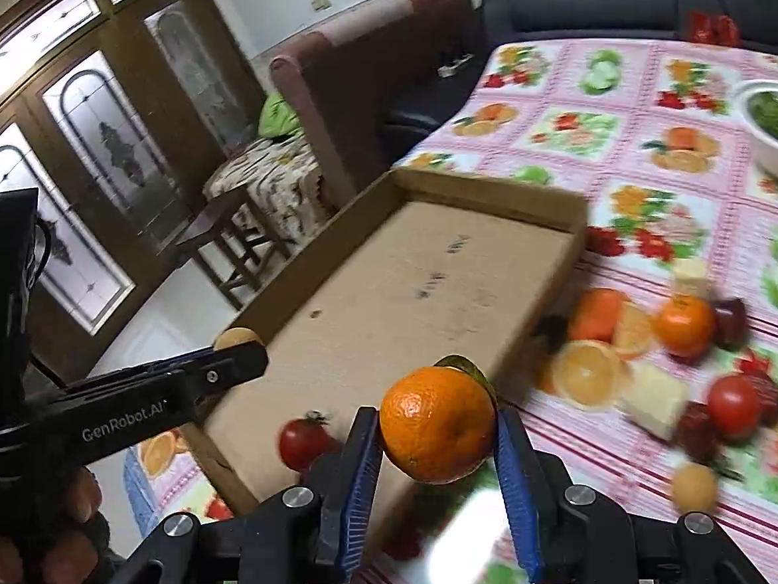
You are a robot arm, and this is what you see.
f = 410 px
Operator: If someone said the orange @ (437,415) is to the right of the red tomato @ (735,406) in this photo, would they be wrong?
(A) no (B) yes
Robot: (B)
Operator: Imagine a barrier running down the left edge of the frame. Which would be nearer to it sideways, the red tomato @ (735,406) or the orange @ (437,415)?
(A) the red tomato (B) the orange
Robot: (B)
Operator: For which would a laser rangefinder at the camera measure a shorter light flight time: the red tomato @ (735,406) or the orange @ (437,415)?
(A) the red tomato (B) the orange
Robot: (B)
